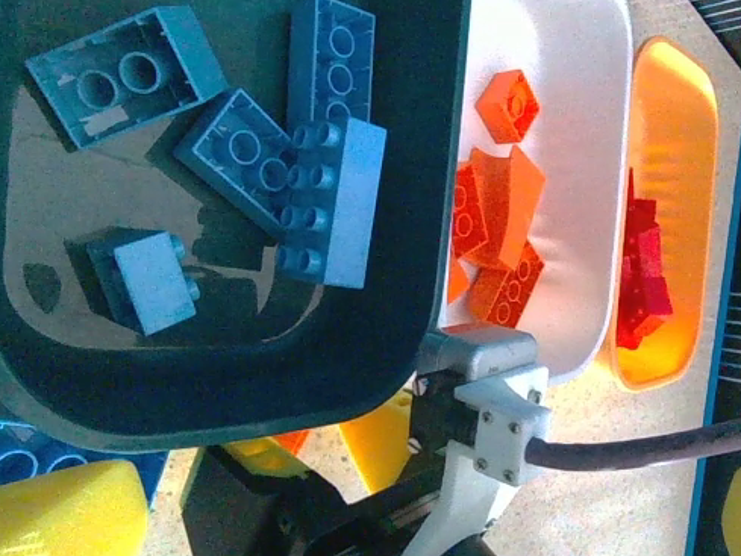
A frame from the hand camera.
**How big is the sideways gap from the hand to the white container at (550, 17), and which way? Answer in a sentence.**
The side-to-side move that centers the gripper on the white container at (550, 17) is 7.2 cm to the right.

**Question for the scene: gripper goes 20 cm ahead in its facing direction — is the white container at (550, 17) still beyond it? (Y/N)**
Y

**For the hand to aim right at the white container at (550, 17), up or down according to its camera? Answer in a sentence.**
For the jaws to point directly at the white container at (550, 17), the camera frame direction is up.

